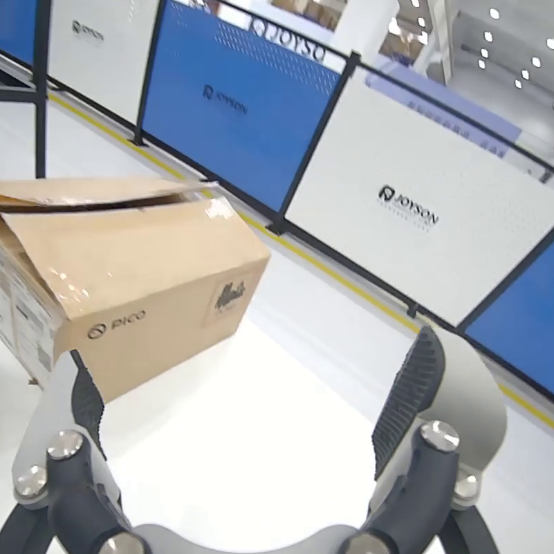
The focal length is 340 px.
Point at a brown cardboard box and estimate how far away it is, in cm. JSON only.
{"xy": [133, 272], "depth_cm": 33.4}
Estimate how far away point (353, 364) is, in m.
1.65
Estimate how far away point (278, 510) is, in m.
0.38
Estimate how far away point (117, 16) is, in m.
2.33
